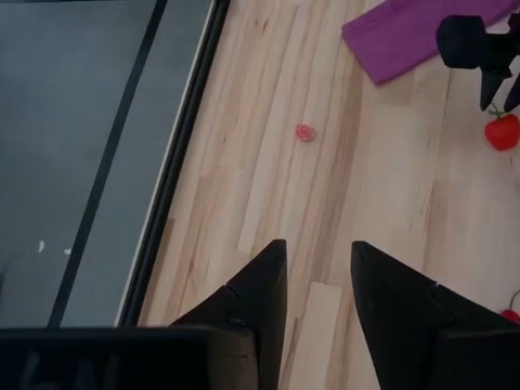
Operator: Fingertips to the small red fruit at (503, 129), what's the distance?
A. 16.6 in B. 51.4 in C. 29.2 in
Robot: A
